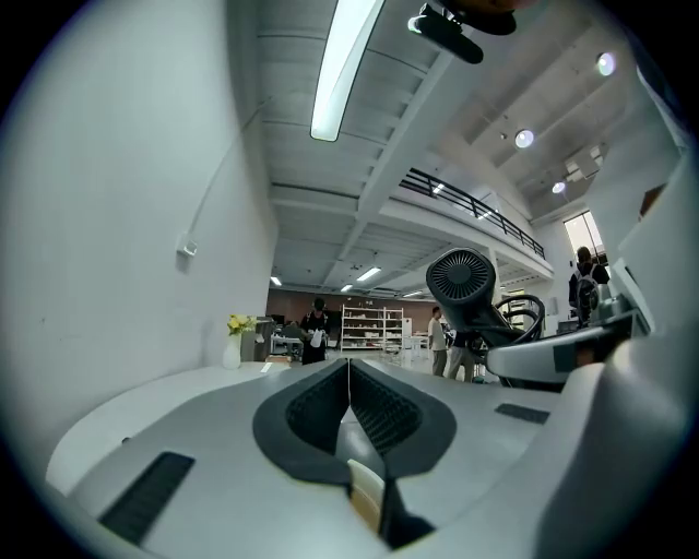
distance from camera to pixel [307, 159]: 1.43 meters
depth of pixel [260, 161]: 1.23 meters
pixel [261, 269] compared to the dryer near [470, 287], nearer: the dryer near [470, 287]
measured distance pixel [307, 159] to pixel [261, 269]: 1.41 meters
Euclidean pixel [260, 161]–the dryer near [470, 287]: 1.81 meters
depth order pixel [283, 167] vs pixel [223, 344] - farther: pixel [283, 167]
